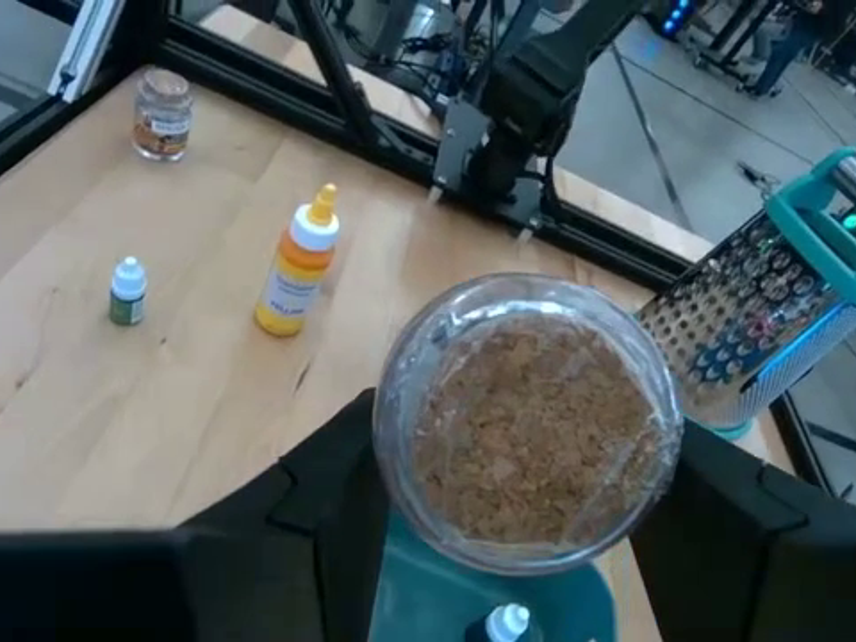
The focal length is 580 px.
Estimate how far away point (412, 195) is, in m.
0.592
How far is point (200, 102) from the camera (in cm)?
53.8
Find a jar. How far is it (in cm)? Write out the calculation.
Position in the image: (163, 104)
Edges: (157, 160), (168, 71)
Size in the image = √((168 − 157)² + (160 − 71)²) = 90 px
Real size ≈ 6.7 cm
Distance = focal length × real size ÷ size in the image = 580 × 6.7 ÷ 90 = 43.2 cm
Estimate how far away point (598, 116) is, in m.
3.440
